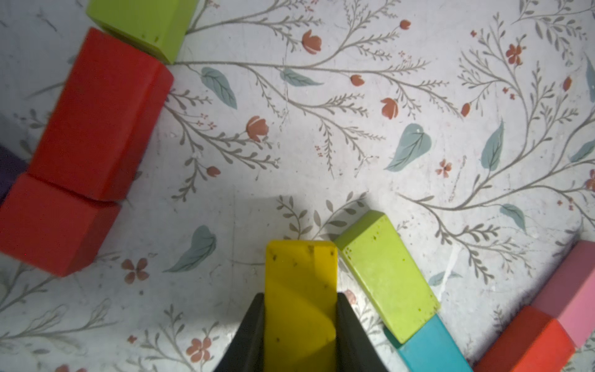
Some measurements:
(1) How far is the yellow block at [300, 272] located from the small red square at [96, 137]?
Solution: It comes to 9.6 cm.
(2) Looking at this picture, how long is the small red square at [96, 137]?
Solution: It comes to about 5.9 cm.
